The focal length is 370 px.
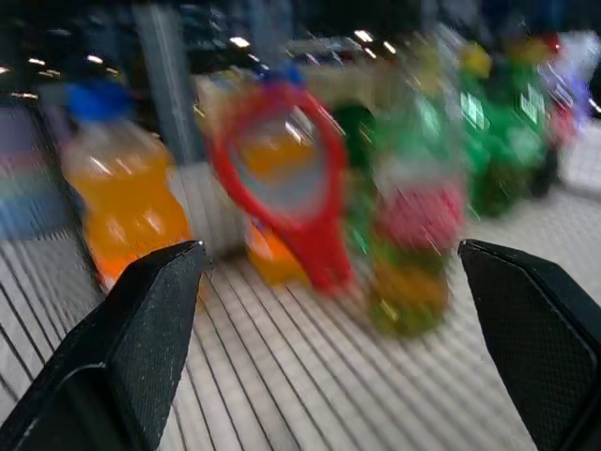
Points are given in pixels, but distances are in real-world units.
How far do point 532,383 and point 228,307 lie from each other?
22.8cm

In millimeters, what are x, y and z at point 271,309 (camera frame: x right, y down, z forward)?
(-21, 59, 270)

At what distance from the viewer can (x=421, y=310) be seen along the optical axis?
0.22m

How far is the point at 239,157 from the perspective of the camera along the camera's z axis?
9.28 inches

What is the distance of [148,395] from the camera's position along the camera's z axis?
0.07 meters

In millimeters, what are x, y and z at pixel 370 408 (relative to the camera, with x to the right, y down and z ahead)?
(37, 96, 197)

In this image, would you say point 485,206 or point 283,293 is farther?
point 485,206

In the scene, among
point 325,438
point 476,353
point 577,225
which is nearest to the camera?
point 325,438

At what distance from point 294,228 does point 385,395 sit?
0.367ft

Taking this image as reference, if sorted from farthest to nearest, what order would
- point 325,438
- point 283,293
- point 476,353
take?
point 283,293
point 476,353
point 325,438

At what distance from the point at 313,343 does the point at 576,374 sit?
0.19 m

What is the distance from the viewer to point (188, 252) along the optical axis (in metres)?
0.09

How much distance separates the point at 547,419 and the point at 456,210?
0.472 ft

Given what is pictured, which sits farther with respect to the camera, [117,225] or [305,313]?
[305,313]

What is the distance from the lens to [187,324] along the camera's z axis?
0.288 ft

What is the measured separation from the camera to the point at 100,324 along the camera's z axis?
0.204ft

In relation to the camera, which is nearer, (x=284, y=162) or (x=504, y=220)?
(x=284, y=162)

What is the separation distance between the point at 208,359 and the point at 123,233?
0.09m

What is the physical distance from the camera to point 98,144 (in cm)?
20.0

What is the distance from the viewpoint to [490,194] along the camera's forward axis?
35.1 centimetres

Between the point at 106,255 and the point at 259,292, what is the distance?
114 millimetres

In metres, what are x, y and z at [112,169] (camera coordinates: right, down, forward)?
(-0.101, -0.032, 0.199)

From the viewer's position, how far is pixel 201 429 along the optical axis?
7.52 inches
